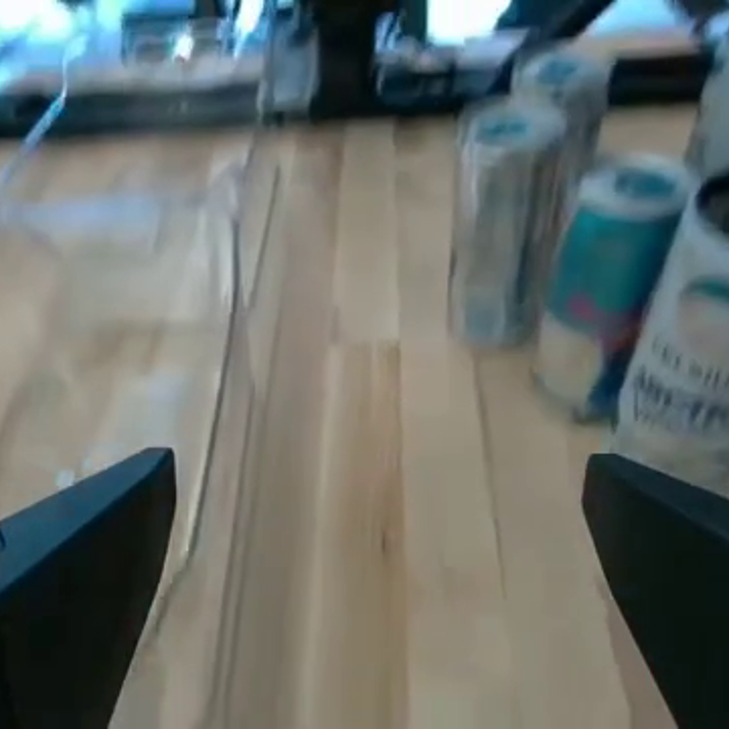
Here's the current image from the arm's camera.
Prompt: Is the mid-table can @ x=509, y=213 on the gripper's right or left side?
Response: right

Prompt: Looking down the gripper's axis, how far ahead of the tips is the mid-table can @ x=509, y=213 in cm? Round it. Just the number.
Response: 25

